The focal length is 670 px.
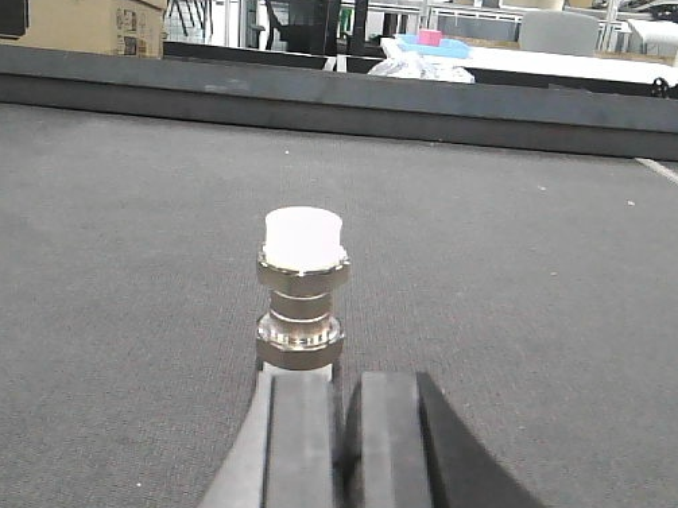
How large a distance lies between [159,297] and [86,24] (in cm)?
58.9

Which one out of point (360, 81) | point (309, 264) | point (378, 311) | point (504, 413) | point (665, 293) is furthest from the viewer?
point (360, 81)

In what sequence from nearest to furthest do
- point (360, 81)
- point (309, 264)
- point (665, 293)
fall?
point (309, 264)
point (665, 293)
point (360, 81)

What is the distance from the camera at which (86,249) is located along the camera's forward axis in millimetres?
529

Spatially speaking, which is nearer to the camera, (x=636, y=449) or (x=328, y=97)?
(x=636, y=449)

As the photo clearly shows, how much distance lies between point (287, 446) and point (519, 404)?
316 millimetres

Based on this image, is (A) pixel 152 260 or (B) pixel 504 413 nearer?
(B) pixel 504 413

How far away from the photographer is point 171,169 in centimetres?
73.3

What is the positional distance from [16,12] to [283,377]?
95.5 cm

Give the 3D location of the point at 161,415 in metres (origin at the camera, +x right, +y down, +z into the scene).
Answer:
(-0.091, 0.083, 0.346)

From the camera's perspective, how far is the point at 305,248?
1.096 ft

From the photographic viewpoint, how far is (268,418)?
9.6cm

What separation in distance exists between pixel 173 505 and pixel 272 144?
24.42 inches

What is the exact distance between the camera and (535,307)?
49.6 cm

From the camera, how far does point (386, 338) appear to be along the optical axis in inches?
17.14

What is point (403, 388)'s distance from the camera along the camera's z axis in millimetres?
103

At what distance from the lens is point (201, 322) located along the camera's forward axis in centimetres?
43.6

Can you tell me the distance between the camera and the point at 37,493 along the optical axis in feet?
0.956

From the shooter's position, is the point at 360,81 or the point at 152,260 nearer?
the point at 152,260

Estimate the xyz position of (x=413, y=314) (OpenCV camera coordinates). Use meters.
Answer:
(0.052, 0.043, 0.470)

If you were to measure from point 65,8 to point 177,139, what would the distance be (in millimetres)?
246

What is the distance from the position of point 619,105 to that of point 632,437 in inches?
27.48

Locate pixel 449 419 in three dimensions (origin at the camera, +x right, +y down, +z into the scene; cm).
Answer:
(1.6, 2.4, 9.8)
